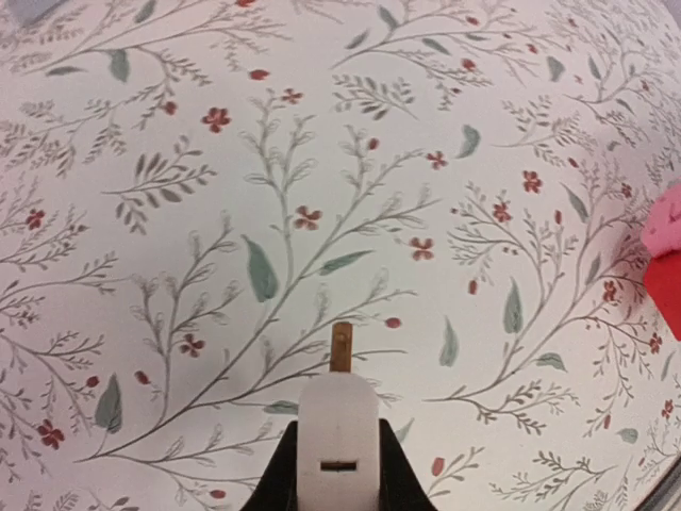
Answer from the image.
Seen from the camera, pixel x=188, y=446 lies at a depth of 6.1 in.
The distance from the camera to pixel x=481, y=97 is 8.6 in.
Pixel x=275, y=332 and pixel x=527, y=484 sit about 7.1 in from each other.
